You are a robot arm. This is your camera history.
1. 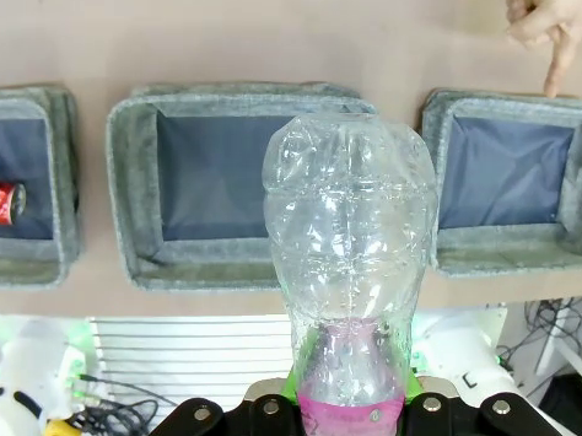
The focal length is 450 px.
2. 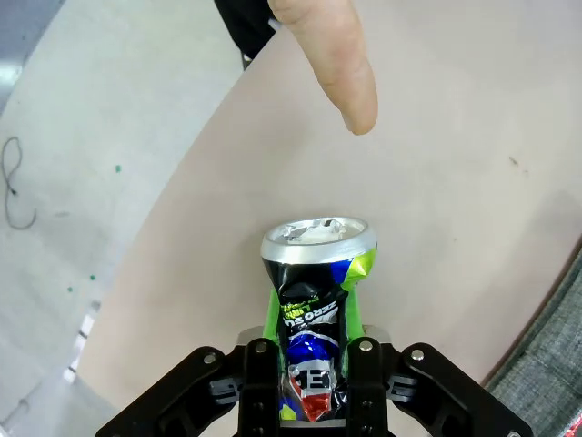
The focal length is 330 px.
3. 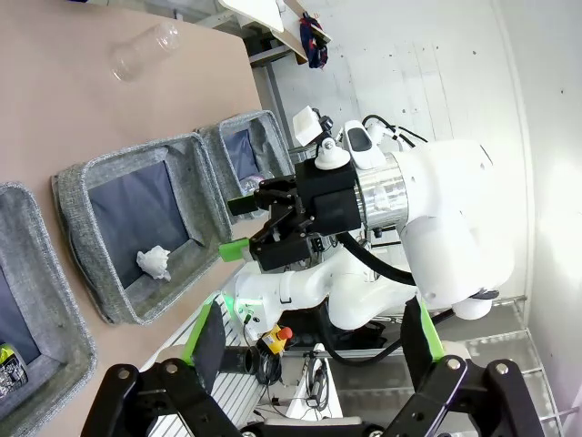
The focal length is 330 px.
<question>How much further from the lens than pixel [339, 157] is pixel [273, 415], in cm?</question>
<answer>64 cm.</answer>
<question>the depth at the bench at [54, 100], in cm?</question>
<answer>35 cm.</answer>
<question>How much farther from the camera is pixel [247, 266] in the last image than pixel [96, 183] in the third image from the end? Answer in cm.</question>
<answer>53 cm.</answer>
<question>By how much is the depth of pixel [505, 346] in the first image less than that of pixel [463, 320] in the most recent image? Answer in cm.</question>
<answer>145 cm.</answer>
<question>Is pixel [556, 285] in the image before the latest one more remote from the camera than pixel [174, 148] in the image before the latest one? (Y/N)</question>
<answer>N.</answer>
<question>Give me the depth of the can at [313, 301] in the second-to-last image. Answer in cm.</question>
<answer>13 cm.</answer>
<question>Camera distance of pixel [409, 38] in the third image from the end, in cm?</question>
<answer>50 cm.</answer>
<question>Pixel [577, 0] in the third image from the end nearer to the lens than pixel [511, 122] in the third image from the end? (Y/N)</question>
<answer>Y.</answer>
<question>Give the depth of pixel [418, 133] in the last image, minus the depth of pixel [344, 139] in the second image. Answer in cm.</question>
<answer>300 cm.</answer>
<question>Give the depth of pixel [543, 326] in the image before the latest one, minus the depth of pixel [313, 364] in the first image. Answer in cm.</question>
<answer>9 cm.</answer>
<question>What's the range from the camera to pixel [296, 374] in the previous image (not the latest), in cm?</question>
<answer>12 cm.</answer>
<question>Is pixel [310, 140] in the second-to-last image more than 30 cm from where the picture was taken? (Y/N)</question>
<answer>N.</answer>
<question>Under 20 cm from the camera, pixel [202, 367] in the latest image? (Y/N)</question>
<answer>Y.</answer>
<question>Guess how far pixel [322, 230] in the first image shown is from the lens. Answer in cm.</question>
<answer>10 cm.</answer>
